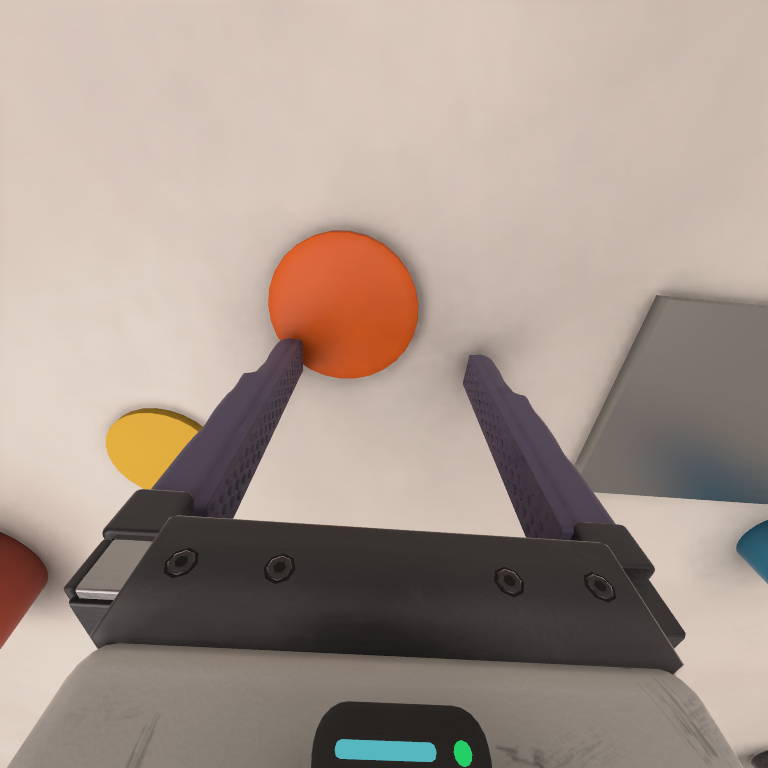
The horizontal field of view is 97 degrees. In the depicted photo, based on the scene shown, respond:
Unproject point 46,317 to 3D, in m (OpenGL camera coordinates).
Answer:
(-0.165, 0.033, -0.165)

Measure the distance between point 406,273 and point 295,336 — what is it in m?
0.060

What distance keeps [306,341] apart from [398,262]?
5.6cm

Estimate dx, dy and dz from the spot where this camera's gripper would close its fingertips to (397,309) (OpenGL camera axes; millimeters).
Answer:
(6, 23, 13)

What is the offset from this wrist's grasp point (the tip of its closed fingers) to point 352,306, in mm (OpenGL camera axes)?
(-15, 25, 14)

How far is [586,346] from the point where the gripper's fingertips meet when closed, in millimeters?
103

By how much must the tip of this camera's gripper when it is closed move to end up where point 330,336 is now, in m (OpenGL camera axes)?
(-0.026, 0.012, 0.007)

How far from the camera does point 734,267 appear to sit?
153 mm

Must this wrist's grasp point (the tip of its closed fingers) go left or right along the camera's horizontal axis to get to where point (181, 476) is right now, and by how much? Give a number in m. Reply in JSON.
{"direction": "left", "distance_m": 0.049}

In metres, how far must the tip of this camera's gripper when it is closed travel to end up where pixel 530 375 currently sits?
0.079

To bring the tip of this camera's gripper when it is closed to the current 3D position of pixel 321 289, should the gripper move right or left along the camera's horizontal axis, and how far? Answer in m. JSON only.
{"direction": "left", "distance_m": 0.028}

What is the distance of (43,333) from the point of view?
0.556ft

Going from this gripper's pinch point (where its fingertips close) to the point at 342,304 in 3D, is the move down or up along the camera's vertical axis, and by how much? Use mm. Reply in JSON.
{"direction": "up", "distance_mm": 25}

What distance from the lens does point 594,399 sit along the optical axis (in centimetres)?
18.7

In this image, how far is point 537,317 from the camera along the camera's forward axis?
16.5 centimetres

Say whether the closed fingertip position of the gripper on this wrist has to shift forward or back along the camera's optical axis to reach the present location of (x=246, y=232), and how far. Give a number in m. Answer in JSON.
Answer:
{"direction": "back", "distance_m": 0.021}

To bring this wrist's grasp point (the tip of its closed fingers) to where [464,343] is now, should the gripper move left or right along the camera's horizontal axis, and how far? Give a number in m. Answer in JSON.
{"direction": "right", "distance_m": 0.040}

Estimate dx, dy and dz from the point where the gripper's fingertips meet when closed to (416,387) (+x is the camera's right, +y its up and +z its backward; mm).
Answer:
(17, -13, -16)

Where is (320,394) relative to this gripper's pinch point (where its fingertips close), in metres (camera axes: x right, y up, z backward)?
(-0.036, -0.017, -0.018)

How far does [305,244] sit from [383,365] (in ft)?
0.214
